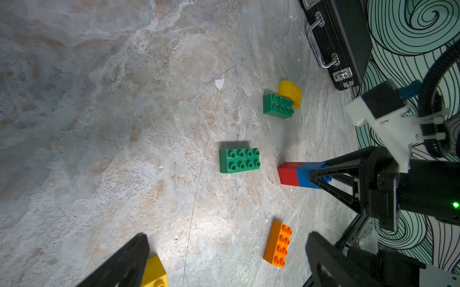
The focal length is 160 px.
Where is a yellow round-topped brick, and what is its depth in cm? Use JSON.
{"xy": [289, 93], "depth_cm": 32.2}
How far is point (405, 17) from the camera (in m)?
0.490
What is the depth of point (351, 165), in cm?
20.7
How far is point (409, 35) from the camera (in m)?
0.493
